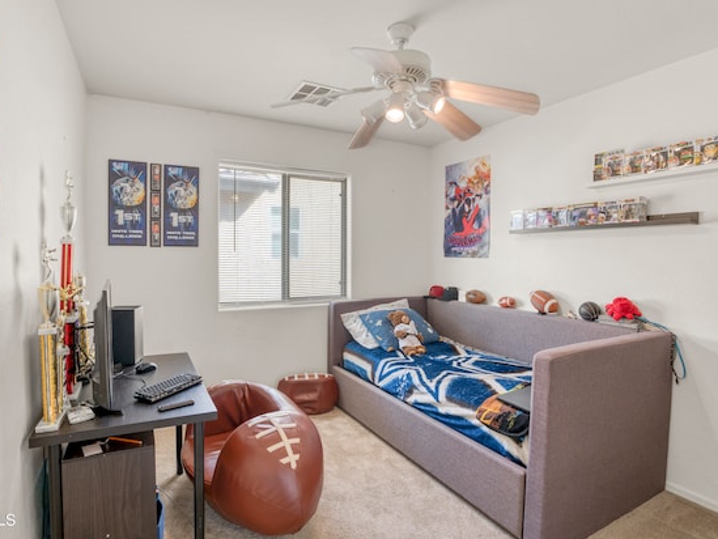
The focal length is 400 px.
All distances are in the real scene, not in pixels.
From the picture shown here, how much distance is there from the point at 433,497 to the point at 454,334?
1.73m

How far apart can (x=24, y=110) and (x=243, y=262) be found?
2.22m

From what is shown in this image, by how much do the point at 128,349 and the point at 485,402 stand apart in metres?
2.03

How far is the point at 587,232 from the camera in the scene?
2882 mm

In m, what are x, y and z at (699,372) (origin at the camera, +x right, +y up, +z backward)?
(1.93, -0.58, -2.37)

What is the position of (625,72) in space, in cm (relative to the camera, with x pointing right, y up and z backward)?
(167, 124, -257)

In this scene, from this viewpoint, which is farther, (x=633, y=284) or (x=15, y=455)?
(x=633, y=284)

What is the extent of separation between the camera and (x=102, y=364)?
1483mm

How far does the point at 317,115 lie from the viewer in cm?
332

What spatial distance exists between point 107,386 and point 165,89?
219 cm

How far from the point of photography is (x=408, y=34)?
206 cm

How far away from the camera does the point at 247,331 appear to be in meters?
3.41

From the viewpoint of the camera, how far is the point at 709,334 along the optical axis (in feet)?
7.64

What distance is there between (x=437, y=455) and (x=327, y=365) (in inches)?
61.9

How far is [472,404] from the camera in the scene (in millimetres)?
2291

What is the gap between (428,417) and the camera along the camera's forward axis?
2534 millimetres

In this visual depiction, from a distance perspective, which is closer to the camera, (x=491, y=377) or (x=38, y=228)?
(x=38, y=228)

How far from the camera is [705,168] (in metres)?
2.28

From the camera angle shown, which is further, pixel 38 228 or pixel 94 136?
pixel 94 136

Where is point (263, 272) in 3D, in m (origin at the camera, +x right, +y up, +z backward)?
(-0.88, -0.03, -3.58)

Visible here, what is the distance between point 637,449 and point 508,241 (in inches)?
68.9

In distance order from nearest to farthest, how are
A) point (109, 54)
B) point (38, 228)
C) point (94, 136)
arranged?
point (38, 228)
point (109, 54)
point (94, 136)

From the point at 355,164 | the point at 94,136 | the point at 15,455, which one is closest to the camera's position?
the point at 15,455
